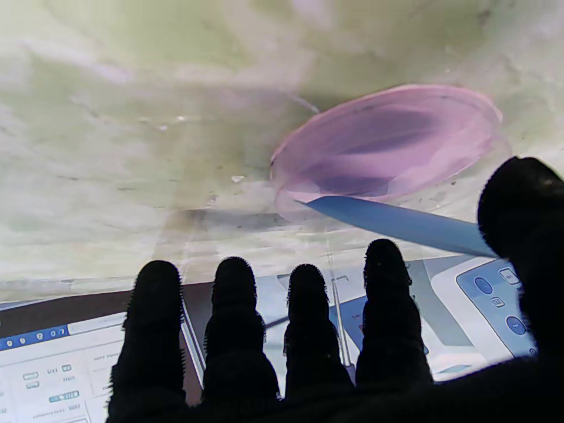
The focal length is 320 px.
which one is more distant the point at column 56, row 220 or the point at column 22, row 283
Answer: the point at column 22, row 283
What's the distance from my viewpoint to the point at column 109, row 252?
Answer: 20.7 centimetres
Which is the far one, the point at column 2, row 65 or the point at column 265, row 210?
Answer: the point at column 265, row 210
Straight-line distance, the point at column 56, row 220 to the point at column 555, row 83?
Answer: 19.6 centimetres
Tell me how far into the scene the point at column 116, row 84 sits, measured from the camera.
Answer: 7.7 centimetres
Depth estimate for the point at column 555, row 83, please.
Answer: 8.9 centimetres
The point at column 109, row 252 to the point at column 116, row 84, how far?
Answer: 15.6 centimetres
